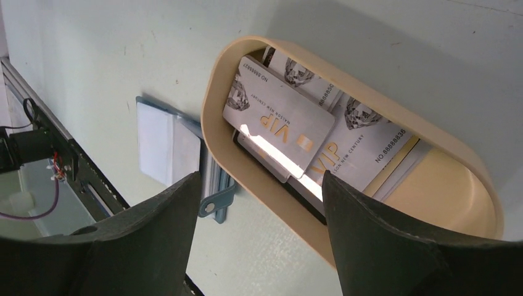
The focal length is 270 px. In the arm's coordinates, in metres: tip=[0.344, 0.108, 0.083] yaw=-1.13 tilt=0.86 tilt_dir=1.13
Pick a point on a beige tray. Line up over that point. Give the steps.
Beige tray: at (445, 194)
Where the gripper would land: (300, 158)
Offset right in the picture ≈ 0.087 m
Offset up in the picture ≈ -0.013 m
Picture right, in the arm's axes = (cos(yaw), sin(yaw)) = (cos(-1.13), sin(-1.13)) = (0.427, -0.904)
Picture up, in the arm's axes = (-sin(yaw), cos(yaw)) = (0.904, 0.427)
Move = offset right × picture right + offset up × picture up = 0.087 × (0.427, -0.904) + (-0.013) × (0.904, 0.427) = (0.025, -0.084) m
Target = tip + move = (0.344, 0.108) + (0.025, -0.084) = (0.369, 0.024) m
Length of the move = √(0.025² + (-0.084)²) = 0.088 m
Lined up before moving (within 0.02 m)? 0.088 ≥ 0.02, so no
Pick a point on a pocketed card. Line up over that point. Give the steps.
Pocketed card: at (275, 115)
Where the gripper would land: (300, 158)
Offset right in the picture ≈ -0.021 m
Offset up in the picture ≈ 0.028 m
Picture right, in the arm's axes = (cos(yaw), sin(yaw)) = (cos(-1.13), sin(-1.13)) = (0.427, -0.904)
Picture up, in the arm's axes = (-sin(yaw), cos(yaw)) = (0.904, 0.427)
Move = offset right × picture right + offset up × picture up = -0.021 × (0.427, -0.904) + 0.028 × (0.904, 0.427) = (0.016, 0.031) m
Target = tip + move = (0.344, 0.108) + (0.016, 0.031) = (0.360, 0.139) m
Length of the move = √(0.016² + 0.031²) = 0.035 m
Lined up before moving (within 0.02 m)? 0.035 ≥ 0.02, so no
